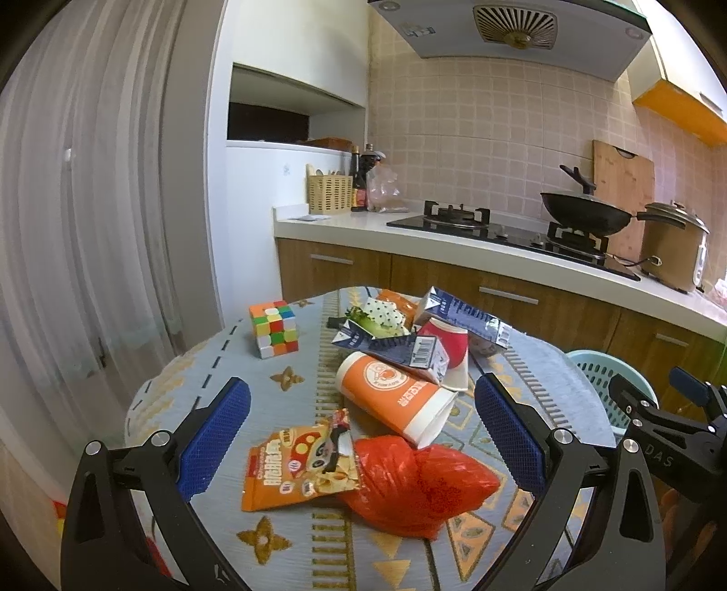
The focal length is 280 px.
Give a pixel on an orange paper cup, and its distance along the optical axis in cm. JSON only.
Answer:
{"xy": [395, 400], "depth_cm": 24.3}

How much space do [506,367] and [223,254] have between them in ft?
2.31

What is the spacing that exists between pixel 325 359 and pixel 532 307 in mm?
479

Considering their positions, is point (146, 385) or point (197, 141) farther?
point (197, 141)

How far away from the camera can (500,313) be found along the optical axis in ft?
1.96

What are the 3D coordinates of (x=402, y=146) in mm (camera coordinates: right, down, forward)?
(177, -691, 1101)

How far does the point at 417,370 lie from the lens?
0.27 meters

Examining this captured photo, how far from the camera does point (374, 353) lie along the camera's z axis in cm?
29.8

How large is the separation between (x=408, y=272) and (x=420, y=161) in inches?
27.21

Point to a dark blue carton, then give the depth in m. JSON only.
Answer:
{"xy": [400, 354], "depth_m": 0.286}

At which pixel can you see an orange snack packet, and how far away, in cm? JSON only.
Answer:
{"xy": [295, 468], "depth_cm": 19.9}

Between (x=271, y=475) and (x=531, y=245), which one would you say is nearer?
(x=271, y=475)

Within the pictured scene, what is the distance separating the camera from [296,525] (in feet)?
0.54

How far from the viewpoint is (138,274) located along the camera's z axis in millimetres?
723

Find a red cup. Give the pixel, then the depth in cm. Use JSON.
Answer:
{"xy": [447, 343], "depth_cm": 30.5}

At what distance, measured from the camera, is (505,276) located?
561 millimetres

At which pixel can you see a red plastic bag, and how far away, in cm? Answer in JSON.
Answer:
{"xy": [418, 486], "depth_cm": 15.7}

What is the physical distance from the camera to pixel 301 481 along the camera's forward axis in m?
0.18

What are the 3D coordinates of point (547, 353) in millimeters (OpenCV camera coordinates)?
(311, 88, 390)

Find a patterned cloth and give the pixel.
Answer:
(291, 536)

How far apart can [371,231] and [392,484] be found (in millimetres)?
597

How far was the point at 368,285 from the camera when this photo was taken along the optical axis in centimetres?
75.0

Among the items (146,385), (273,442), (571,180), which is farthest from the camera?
(571,180)
